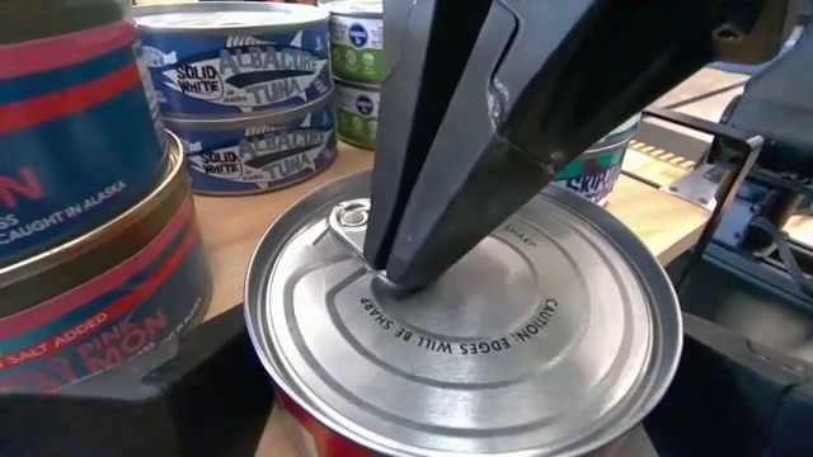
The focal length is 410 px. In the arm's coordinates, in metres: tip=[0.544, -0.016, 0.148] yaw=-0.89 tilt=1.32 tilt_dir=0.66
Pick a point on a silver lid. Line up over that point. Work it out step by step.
Silver lid: at (515, 363)
Going straight down, the gripper lands at: (448, 303)
Offset right in the picture ≈ 0.007 m
Offset up in the picture ≈ -0.035 m
Picture right, in the arm's axes = (cos(yaw), sin(yaw)) = (cos(-0.89), sin(-0.89)) = (0.629, -0.777)
Picture up, in the arm's axes = (-sin(yaw), cos(yaw)) = (0.777, 0.629)
Move = offset right × picture right + offset up × picture up = 0.007 × (0.629, -0.777) + (-0.035) × (0.777, 0.629) = (-0.023, -0.027) m
Goal = tip + move = (0.544, -0.016) + (-0.023, -0.027) = (0.521, -0.043) m
Length of the move = √((-0.023)² + (-0.027)²) = 0.035 m
Already lined up (within 0.02 m)? 0.035 ≥ 0.02, so no
